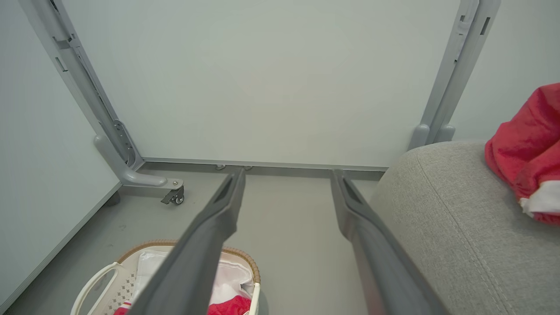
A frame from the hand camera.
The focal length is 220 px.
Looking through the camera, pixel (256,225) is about 24.9 in away.
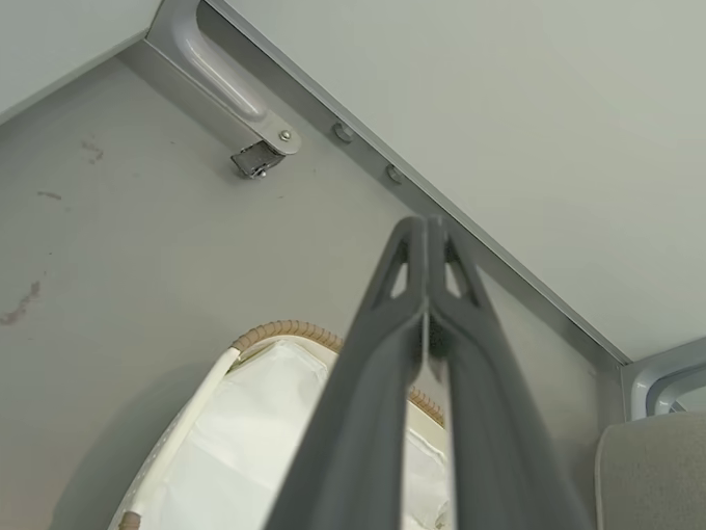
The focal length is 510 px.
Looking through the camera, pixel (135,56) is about 24.7 in away.
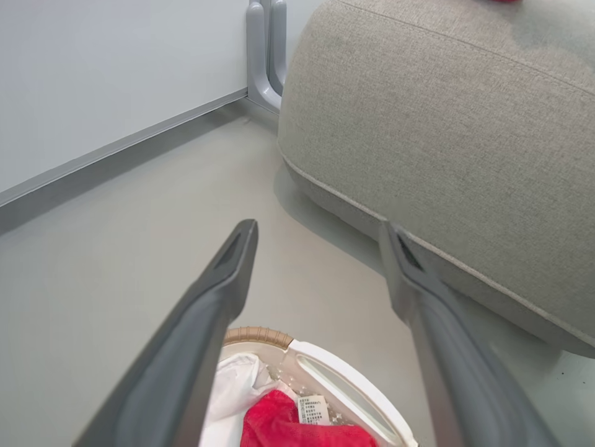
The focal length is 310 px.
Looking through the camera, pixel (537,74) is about 9.3 in away.
